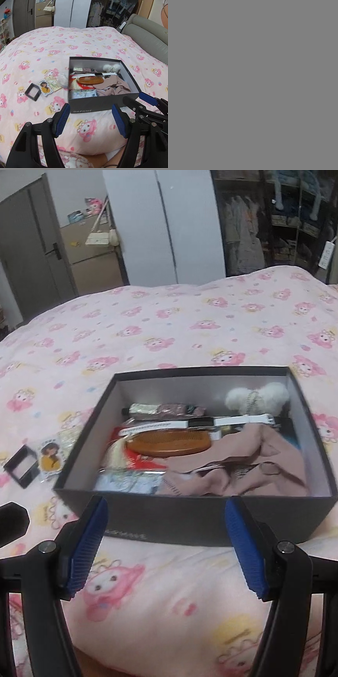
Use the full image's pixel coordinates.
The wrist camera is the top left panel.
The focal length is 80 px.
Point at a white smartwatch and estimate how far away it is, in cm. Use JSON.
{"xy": [98, 74], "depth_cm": 39.9}
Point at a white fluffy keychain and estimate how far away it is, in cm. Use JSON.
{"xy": [111, 67], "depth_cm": 42.6}
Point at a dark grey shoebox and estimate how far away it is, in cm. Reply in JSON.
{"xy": [97, 104], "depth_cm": 27.8}
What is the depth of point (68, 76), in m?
0.296
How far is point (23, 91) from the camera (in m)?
0.291
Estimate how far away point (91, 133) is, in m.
0.246
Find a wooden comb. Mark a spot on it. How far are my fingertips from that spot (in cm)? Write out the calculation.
Where the fingertips would meet: at (90, 105), depth ≈ 13.1 cm
Wooden comb: at (90, 80), depth ≈ 36.4 cm
Forward = object depth − fingertip depth = 36.4 − 13.1 = 23.3 cm
Right of the fingertips ≈ 0.4 cm
Down from the fingertips ≈ -5.1 cm
Total distance = √(forward² + right² + down²) = √(23.3² + 0.4² + (-5.1)²) = 23.9 cm
